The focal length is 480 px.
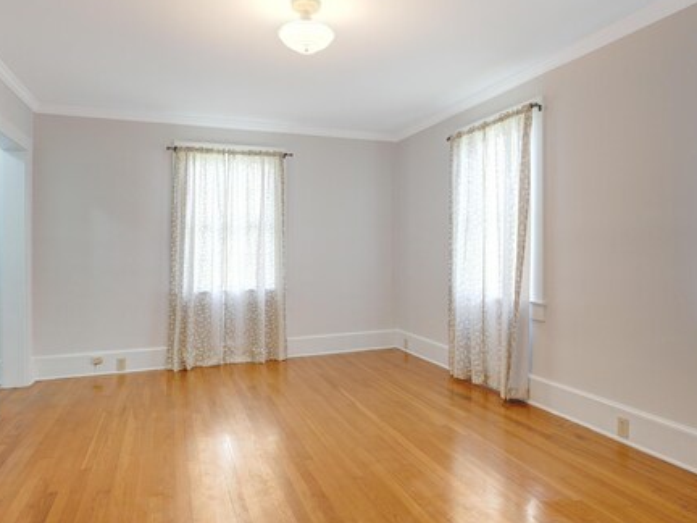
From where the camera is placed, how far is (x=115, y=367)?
512 centimetres

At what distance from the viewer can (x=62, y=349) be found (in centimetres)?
495

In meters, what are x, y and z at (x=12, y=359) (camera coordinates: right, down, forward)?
(-3.21, 0.93, 4.63)

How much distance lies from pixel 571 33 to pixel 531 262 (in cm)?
173

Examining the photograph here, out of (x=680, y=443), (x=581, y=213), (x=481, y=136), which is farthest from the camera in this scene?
(x=481, y=136)

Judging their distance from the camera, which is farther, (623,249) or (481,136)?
(481,136)

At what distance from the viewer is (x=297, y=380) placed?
15.8ft

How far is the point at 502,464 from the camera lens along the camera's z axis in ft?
9.64

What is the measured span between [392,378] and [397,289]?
1.62 m

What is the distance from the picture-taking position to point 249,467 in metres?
2.92

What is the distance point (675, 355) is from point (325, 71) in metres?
3.26

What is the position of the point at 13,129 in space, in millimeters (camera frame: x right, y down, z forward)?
(-2869, -1132, 4104)

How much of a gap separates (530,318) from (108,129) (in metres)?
4.60

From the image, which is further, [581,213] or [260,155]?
[260,155]

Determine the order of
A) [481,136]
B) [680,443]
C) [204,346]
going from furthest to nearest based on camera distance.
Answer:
[204,346] → [481,136] → [680,443]

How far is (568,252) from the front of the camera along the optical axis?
144 inches

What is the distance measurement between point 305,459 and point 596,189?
2703mm

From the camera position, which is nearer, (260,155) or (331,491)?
(331,491)

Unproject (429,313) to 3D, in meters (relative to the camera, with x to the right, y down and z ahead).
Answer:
(0.94, 0.60, 5.56)

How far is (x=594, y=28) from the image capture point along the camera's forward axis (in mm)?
3197

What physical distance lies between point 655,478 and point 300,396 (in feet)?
8.73

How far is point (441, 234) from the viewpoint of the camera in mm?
5314

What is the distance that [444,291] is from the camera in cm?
527
